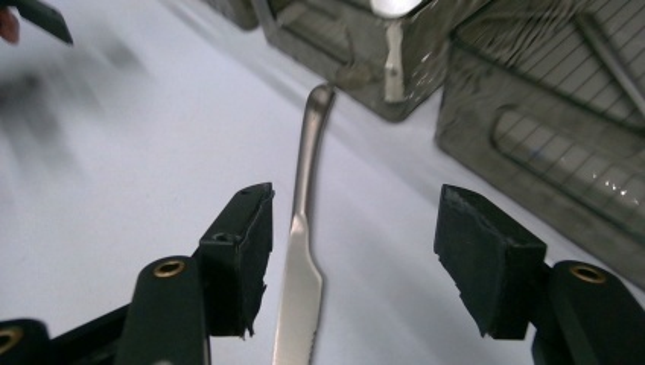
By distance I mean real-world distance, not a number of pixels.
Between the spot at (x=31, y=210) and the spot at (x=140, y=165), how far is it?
Estimated: 86 millimeters.
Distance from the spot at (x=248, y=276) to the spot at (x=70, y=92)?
Best guess: 331 millimeters.
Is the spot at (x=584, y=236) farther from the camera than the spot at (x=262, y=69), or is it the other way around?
The spot at (x=262, y=69) is farther.
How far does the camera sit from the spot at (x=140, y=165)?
Around 241 millimeters.
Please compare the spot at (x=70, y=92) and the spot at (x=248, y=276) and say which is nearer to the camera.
the spot at (x=248, y=276)
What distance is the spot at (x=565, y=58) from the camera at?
218 millimeters from the camera.
